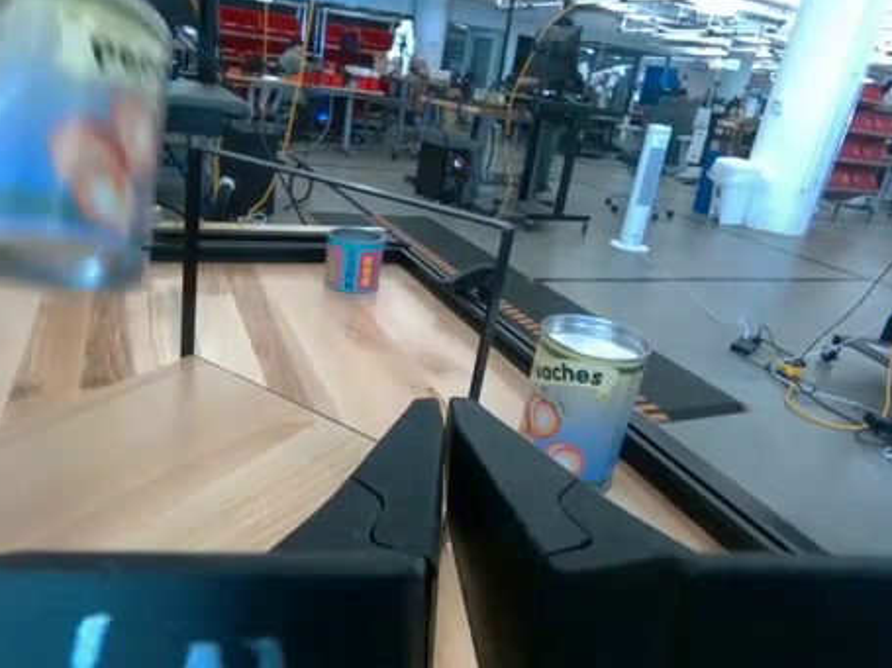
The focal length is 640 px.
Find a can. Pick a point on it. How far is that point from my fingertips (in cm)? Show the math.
Where the fingertips would meet: at (443, 429), depth: about 10.9 cm
Can: at (593, 355), depth: about 37.9 cm
Ahead = object depth - fingertip depth = 37.9 - 10.9 = 27.0 cm
Right of the fingertips: about 11.5 cm
Down from the fingertips: about 0.2 cm
Distance = sqrt(ahead^2 + right^2 + down^2) = sqrt(27.0^2 + 11.5^2 + 0.2^2) = 29.3 cm
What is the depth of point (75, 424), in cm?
32.5
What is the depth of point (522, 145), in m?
4.75
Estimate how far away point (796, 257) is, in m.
4.72
